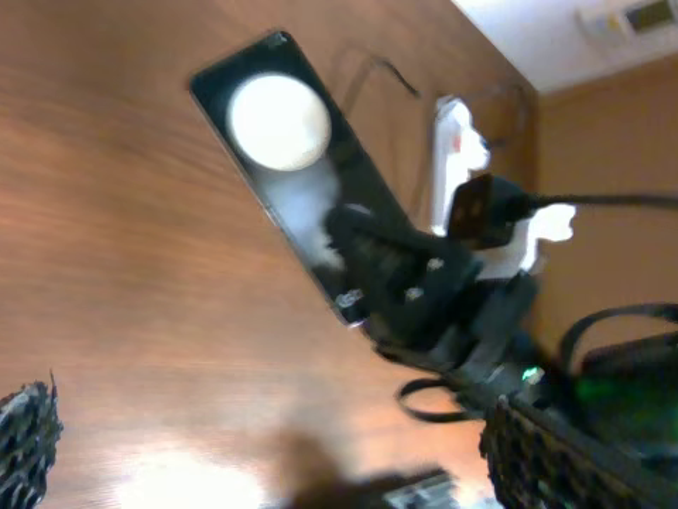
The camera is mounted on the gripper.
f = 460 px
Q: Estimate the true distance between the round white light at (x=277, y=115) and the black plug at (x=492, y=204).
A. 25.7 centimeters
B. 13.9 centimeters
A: B.
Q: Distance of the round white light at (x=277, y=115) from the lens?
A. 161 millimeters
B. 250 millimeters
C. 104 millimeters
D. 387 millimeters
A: B.
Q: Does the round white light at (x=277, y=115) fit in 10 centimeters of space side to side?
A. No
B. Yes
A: B.
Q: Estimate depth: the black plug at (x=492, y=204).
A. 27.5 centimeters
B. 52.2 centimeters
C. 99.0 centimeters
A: A.
